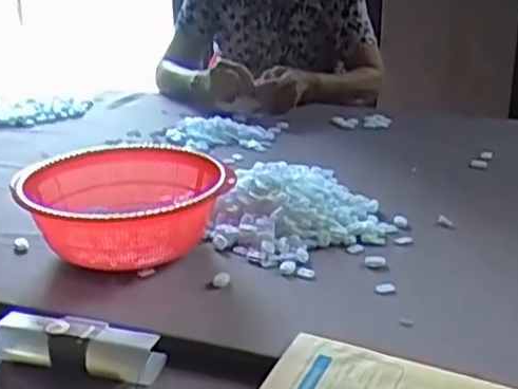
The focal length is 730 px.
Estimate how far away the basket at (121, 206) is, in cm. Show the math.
Edge pixels: (8, 186), (232, 186)
Physical span ≈ 26.0 cm
Span in the image = 232 - 8 = 224 px
Depth = focal length * physical span / span in the image = 730 * 26.0 / 224 = 84.7 cm
